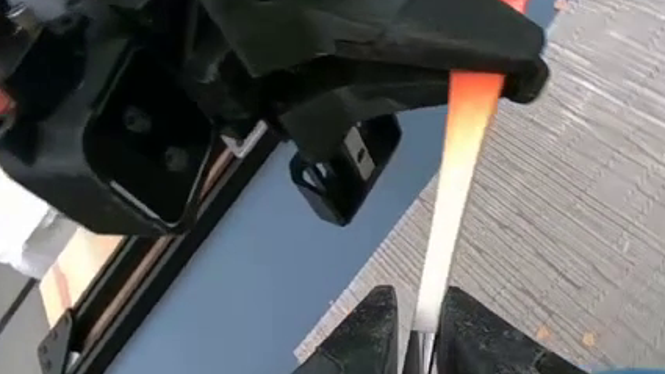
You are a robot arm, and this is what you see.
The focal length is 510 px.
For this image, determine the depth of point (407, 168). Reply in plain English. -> 36 cm, roughly.
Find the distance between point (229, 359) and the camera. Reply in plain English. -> The depth is 40 cm.
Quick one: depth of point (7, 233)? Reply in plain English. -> Roughly 131 cm.
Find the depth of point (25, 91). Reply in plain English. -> The depth is 15 cm.
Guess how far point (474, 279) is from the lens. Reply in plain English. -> It's roughly 30 cm from the lens.
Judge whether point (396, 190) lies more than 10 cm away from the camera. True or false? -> true
